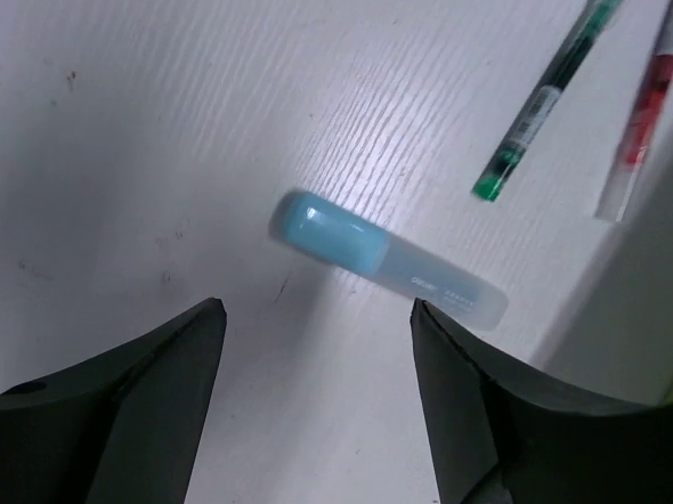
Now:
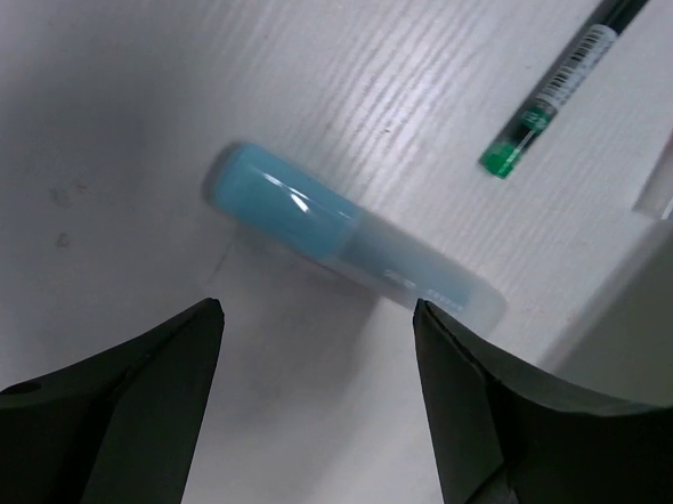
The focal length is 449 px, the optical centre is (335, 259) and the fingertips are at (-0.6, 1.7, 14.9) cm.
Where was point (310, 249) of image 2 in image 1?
[356, 265]
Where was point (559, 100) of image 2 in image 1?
[525, 141]
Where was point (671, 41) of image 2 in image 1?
[600, 91]
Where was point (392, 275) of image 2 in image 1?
[418, 281]
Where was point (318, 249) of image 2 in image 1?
[362, 265]
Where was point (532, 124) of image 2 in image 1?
[508, 160]
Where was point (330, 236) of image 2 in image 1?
[369, 255]
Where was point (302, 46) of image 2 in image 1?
[336, 119]
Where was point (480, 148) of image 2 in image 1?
[473, 181]
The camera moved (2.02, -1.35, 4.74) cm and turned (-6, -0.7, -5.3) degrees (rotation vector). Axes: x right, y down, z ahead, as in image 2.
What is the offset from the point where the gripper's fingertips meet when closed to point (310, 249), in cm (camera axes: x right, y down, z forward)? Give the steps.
In image 1: (356, 265)
Lens distortion: small
With the camera's turn undone = (356, 265) rotated by (6, 0.7, 5.3) degrees = (363, 220)
Parallax in x = 363 - 310 = 53 px
Pixels from centre = 363 - 335 = 28 px
Depth = (focal length × move right - pixels from centre × move ahead) / parallax = (449 × 2.02 - 28 × 4.74) / 53 = (906.98 - 132.72) / 53 = 774.26 / 53 = 14.6 cm
Right of the camera = (x - centre x) × depth / focal length = (310 - 335) × 14.6 / 449 = -0.8 cm
Down from the camera = (y - centre y) × depth / focal length = (249 - 259) × 14.6 / 449 = -0.3 cm
From the fingertips = (right, down, depth) - fingertips = (-0.8, -0.3, 14.6) - (-0.6, 1.7, 14.9) = (-0.2, -2.0, -0.3) cm
Would closing now pinch that exact spot? maybe
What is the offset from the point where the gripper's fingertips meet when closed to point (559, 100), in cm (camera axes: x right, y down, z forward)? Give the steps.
In image 1: (525, 141)
Lens distortion: small
With the camera's turn undone = (525, 141) rotated by (6, 0.7, 5.3) degrees = (550, 108)
Parallax in x = 550 - 559 = -9 px, too small to triangulate
Depth by eye ≈ 15.2 cm
Right of the camera ≈ 7.7 cm
Down from the camera ≈ -5.5 cm
From the fingertips = (right, down, depth) - fingertips = (7.7, -5.5, 15.2) - (-0.6, 1.7, 14.9) = (8.3, -7.2, 0.3) cm
Would closing now pinch that exact spot? no
